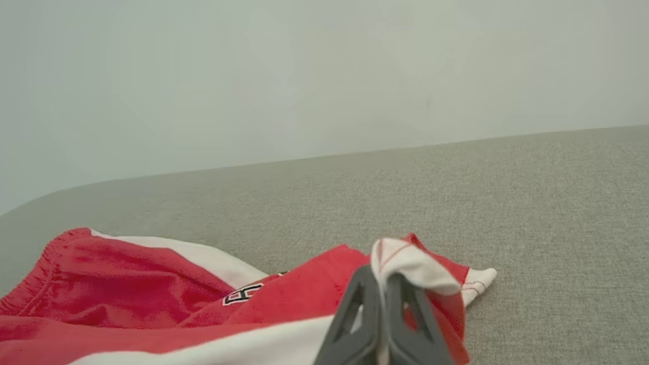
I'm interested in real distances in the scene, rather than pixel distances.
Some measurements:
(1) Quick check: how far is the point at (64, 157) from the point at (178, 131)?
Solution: 26.4 cm
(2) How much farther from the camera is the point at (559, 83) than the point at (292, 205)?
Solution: 15.5 cm
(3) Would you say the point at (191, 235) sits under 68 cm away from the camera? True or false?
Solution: True
